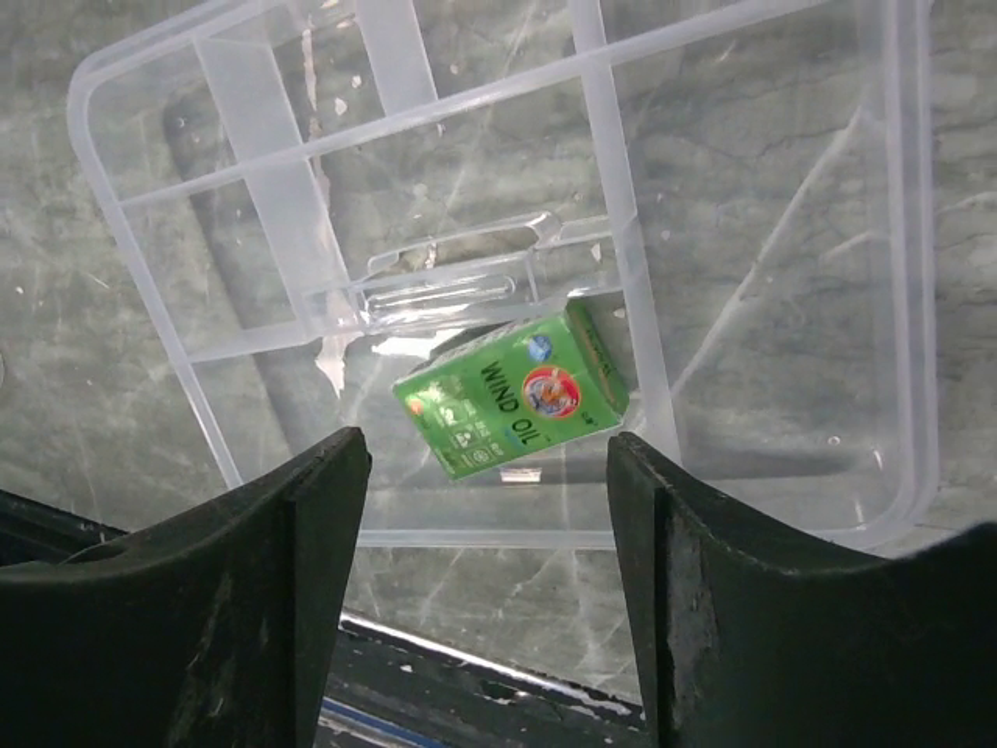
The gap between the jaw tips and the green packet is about 0.018 m.
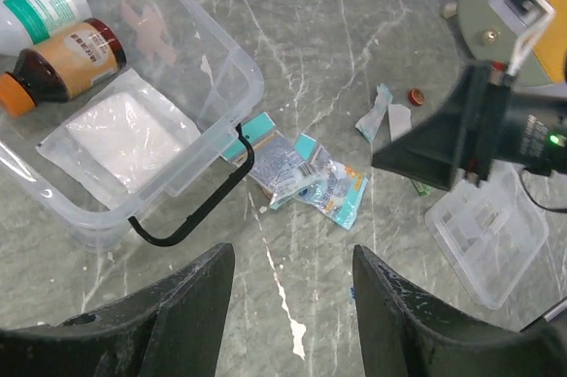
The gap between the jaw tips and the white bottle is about 0.307 m.
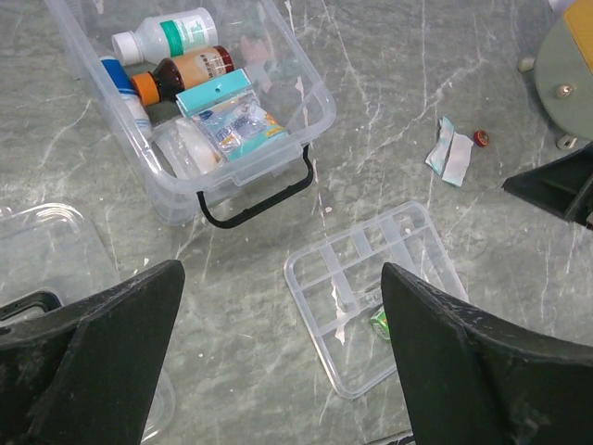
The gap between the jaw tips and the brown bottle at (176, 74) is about 0.283 m.
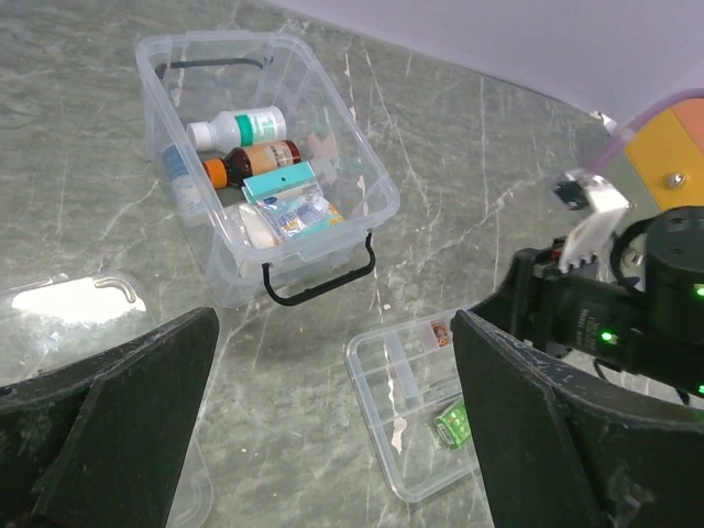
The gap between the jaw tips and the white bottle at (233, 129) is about 0.357 m.
